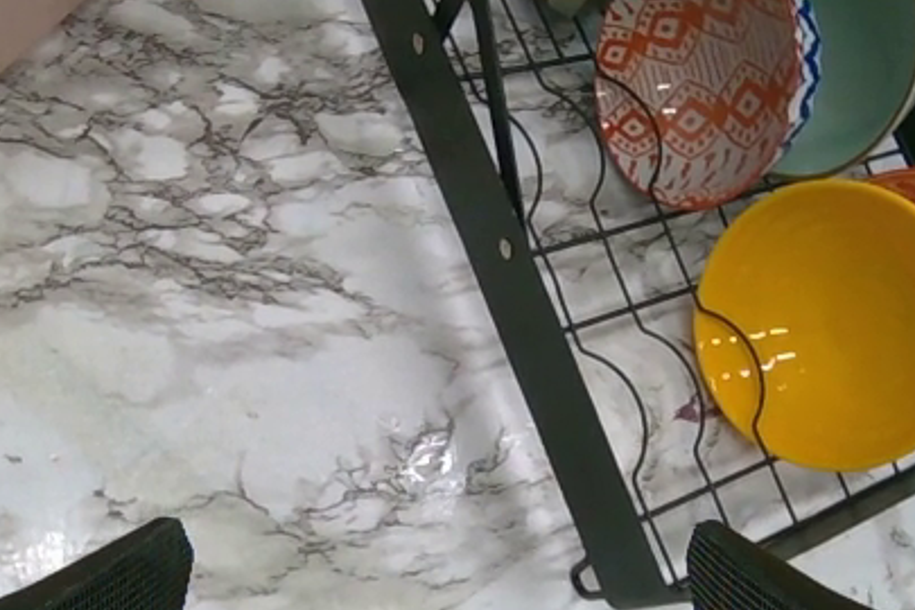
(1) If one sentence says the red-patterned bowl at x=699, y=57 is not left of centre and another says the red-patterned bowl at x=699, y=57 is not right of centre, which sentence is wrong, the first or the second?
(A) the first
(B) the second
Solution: B
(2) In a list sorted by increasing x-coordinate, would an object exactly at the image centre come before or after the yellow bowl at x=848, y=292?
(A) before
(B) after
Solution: A
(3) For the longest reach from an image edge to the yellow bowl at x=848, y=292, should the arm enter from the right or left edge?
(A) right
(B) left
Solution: B
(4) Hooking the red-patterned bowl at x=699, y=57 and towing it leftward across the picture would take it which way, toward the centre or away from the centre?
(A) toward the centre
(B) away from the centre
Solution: A
